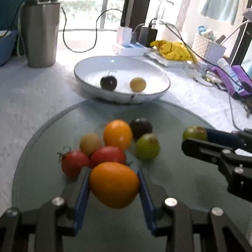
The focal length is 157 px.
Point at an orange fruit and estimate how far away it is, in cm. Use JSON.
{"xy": [114, 185], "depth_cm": 9.9}
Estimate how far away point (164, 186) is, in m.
0.16
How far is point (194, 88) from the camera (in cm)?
33.9
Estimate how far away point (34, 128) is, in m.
0.19
